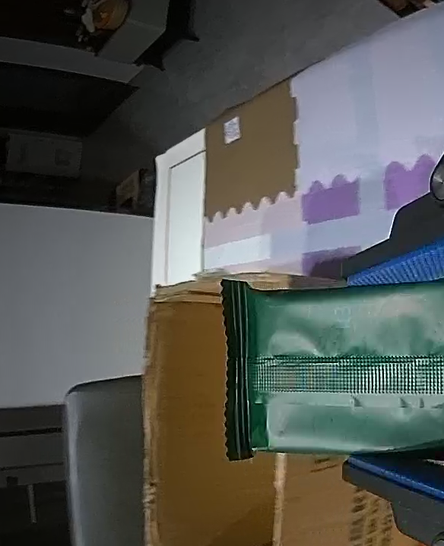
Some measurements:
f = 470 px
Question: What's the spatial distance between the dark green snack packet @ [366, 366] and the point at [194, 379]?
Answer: around 24 cm

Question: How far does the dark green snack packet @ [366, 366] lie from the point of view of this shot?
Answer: around 11 cm

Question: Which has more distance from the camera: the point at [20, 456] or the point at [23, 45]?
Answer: the point at [23, 45]

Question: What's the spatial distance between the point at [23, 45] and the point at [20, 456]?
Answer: around 200 cm

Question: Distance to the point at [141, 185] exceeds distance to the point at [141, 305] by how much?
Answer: around 42 cm

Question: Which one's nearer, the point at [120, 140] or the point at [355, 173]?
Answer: the point at [355, 173]

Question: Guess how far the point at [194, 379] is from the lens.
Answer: around 34 cm

